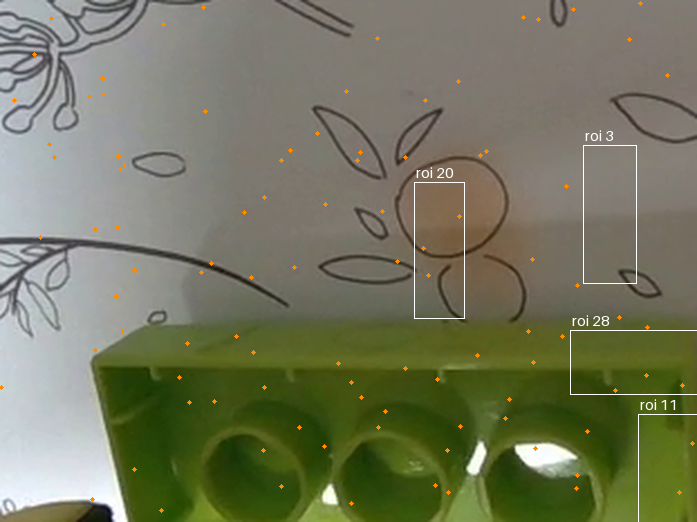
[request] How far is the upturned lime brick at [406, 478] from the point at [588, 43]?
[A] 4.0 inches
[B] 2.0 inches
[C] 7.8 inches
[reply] B
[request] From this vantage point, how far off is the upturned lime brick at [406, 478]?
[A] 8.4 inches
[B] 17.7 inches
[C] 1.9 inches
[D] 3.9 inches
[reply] D
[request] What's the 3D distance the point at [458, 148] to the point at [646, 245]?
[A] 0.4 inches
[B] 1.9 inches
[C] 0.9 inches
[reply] C
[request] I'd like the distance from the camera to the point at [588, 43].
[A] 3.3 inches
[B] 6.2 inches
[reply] A
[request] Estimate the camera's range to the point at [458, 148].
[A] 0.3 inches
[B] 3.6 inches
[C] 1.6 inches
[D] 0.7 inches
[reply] B
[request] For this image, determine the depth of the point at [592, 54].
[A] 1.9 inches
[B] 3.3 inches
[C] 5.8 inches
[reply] B
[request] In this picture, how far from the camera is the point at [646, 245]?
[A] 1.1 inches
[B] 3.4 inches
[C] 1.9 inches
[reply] B
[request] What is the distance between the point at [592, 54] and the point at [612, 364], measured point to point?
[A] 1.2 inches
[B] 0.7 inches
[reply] A
